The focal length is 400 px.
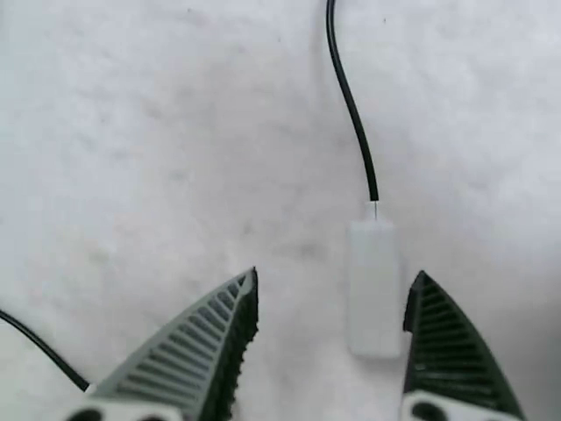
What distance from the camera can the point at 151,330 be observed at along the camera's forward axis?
0.587 feet

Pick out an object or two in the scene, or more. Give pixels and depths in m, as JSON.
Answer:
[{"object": "table", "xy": [131, 131], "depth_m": 0.162}]

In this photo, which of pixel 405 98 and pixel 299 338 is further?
pixel 299 338

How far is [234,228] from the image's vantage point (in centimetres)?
16.5

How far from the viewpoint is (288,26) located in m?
0.146

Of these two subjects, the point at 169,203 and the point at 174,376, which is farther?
the point at 169,203

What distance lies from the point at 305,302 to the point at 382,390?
0.051m

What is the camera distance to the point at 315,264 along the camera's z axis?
164 millimetres

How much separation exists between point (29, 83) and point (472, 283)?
0.642 feet

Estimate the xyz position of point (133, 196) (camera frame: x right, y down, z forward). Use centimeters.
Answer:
(-5.8, -0.4, 16.8)

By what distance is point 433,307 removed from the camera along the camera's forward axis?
10.6 centimetres

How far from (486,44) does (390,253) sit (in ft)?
0.272

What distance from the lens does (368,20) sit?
143 millimetres

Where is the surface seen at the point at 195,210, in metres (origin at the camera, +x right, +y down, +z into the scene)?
(-0.032, 0.002, 0.165)

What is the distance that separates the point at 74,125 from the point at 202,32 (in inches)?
2.56

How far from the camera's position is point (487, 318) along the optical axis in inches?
6.29

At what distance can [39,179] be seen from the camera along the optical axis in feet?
0.563

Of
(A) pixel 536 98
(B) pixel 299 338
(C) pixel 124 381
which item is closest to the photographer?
(C) pixel 124 381
